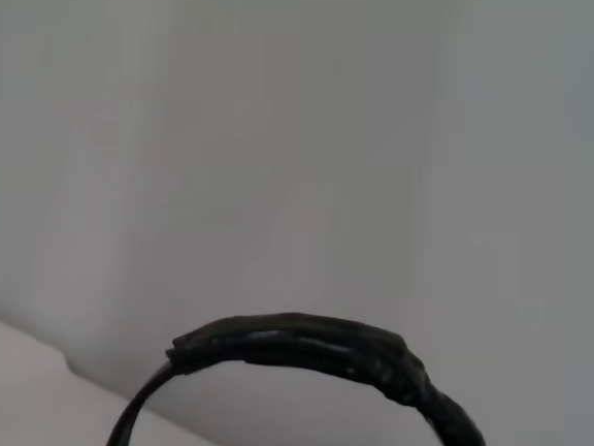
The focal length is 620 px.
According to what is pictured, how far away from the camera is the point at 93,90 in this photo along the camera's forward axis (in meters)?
0.582

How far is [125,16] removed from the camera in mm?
557

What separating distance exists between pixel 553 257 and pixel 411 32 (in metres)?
0.171

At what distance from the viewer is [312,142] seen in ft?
1.516

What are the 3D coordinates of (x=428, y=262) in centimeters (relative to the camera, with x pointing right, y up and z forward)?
(8.9, -2.7, 42.0)

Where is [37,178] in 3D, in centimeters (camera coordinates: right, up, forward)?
(-25.6, 4.5, 62.7)

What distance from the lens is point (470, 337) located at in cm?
40.8

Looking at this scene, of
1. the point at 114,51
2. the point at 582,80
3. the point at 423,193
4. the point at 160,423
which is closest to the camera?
the point at 582,80

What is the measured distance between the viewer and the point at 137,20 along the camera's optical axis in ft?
1.802

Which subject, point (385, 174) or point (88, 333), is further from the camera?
point (88, 333)

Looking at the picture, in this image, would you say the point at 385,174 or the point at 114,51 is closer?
the point at 385,174

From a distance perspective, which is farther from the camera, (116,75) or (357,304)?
(116,75)

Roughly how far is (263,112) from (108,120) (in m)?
0.171

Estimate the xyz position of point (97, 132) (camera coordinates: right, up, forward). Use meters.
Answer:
(-0.184, 0.083, 0.582)

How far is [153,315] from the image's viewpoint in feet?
1.807

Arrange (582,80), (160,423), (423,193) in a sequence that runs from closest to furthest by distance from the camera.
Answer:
(582,80) → (423,193) → (160,423)

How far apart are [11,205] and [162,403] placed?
268 mm

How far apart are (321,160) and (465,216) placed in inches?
4.51

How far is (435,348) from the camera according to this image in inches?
16.56

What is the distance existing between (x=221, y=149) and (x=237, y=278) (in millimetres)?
105

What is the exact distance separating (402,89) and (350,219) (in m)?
0.098

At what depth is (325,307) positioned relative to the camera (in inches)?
18.22

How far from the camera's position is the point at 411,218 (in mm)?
424
